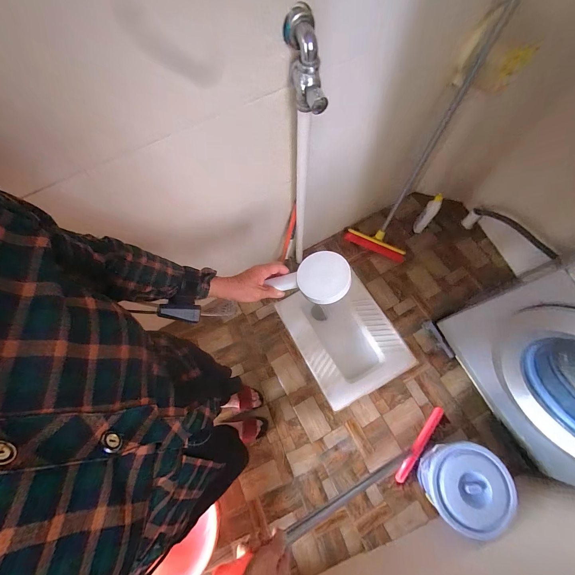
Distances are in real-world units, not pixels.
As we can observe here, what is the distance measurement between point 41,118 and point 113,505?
0.590 meters

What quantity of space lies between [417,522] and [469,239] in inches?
48.28

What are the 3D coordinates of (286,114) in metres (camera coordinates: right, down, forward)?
(-0.002, -0.421, 0.680)

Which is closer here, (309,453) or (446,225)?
(309,453)

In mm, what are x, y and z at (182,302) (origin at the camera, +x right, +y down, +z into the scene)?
(-184, 26, 489)

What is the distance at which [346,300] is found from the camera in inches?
51.68

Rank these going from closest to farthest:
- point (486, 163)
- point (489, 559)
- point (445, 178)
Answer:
point (489, 559) → point (486, 163) → point (445, 178)

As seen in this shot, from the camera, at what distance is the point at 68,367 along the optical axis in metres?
0.188

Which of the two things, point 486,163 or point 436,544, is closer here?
point 436,544

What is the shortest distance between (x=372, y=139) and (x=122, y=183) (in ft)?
2.751

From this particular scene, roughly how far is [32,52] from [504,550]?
159.3cm

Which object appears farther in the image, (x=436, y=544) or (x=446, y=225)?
(x=446, y=225)

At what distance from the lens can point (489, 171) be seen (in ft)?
4.260

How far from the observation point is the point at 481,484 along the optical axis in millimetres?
860

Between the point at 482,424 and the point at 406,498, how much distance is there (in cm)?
41.8

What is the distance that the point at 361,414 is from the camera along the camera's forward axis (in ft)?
3.736

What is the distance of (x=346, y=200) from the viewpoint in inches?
48.51

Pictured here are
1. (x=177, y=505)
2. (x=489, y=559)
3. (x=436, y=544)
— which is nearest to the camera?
(x=177, y=505)

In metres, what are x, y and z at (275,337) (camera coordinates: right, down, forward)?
(-0.055, 0.227, 1.262)

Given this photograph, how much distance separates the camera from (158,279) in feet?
1.466

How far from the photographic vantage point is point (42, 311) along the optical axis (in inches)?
7.43

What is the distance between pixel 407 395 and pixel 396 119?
1054mm

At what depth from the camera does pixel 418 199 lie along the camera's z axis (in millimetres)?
1419
